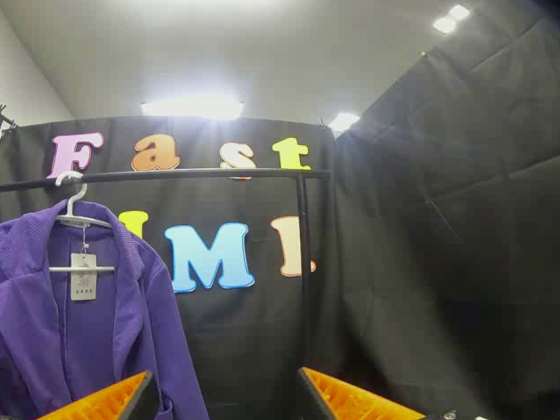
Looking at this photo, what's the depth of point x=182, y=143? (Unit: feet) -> 4.2 feet
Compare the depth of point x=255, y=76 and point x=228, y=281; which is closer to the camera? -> Point x=228, y=281
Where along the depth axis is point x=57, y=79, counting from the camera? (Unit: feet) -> 6.4 feet
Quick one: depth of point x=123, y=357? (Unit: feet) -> 1.2 feet
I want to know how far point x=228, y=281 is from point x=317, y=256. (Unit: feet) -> 1.4 feet
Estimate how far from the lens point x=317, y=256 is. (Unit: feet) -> 4.2 feet
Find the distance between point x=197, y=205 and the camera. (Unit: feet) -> 3.9 feet
